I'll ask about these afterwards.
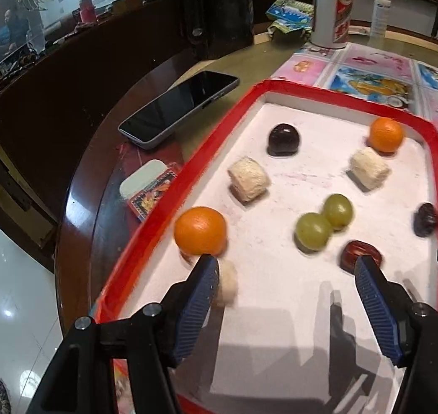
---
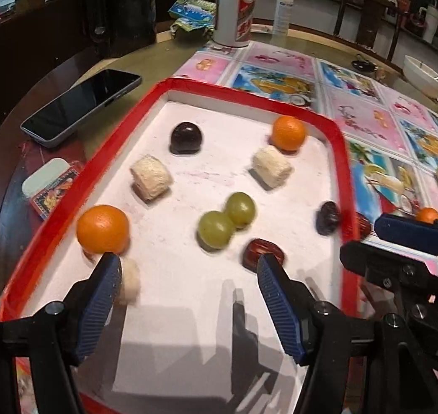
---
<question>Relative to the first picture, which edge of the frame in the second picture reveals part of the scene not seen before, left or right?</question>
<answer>Right.</answer>
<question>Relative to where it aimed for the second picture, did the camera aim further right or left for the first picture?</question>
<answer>Left.</answer>
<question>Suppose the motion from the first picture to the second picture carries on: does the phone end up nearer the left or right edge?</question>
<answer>Left.</answer>
